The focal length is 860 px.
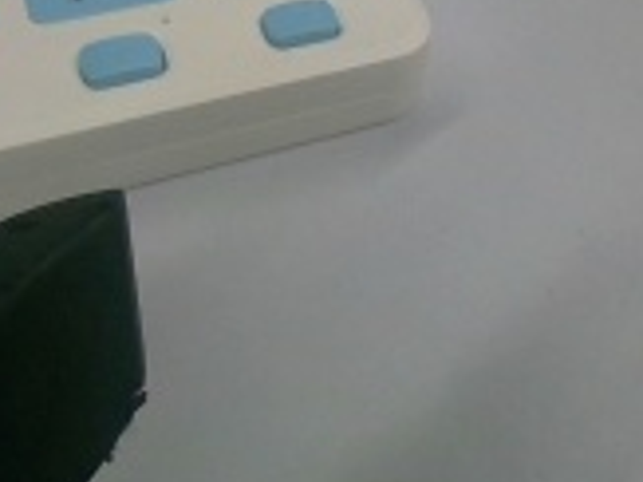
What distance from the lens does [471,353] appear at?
0.673 ft

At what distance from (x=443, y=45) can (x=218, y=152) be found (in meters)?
0.076

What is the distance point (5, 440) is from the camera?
75mm

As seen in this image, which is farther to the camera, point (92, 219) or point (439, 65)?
point (439, 65)

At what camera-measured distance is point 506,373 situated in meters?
0.203

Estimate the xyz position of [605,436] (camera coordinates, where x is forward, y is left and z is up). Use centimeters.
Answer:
(19.6, -6.6, -4.6)

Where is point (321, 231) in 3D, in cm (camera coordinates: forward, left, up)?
(22.0, -0.1, 0.3)

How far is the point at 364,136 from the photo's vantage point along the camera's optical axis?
0.763 ft

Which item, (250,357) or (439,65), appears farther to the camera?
(439,65)

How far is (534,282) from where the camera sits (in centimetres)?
21.4

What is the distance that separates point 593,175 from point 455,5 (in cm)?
7.0

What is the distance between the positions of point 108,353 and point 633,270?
0.163 m

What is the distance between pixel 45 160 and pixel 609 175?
0.142 m

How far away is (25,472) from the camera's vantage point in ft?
0.254

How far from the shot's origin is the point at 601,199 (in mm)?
225

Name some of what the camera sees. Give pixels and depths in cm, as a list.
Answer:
- power strip (29, 53): 20.3 cm

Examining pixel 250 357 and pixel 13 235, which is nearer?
pixel 13 235

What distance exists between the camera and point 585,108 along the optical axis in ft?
0.784
